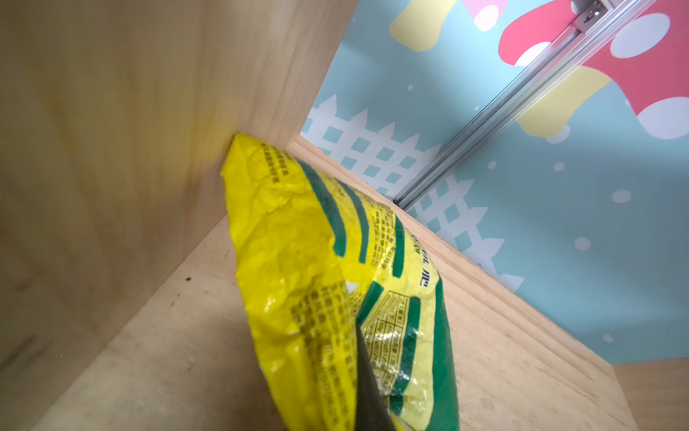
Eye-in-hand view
What is the distance between the spot at pixel [135, 355] and the spot at pixel [474, 372], measured point to point? (in inches)
7.3
What is the distance between the spot at pixel [479, 340] and the spot at pixel [230, 167], measured point to point? (in inches)
7.8
What is the distance between the spot at pixel [429, 385] and the spot at pixel [211, 128], measured point to point? (in inches)
4.7
Tell me if the spot at pixel [473, 94] is farther away than the spot at pixel [230, 167].
yes
